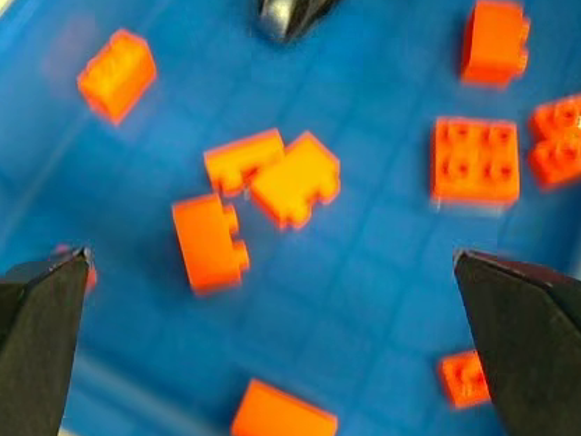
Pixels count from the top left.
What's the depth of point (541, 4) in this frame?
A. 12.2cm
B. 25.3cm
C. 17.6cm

B

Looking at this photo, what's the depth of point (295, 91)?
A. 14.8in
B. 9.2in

B

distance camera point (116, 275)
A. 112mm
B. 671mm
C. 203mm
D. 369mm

C

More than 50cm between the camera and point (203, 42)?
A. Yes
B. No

B

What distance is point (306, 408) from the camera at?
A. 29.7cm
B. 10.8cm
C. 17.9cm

C

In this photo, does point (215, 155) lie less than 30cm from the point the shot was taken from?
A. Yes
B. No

A

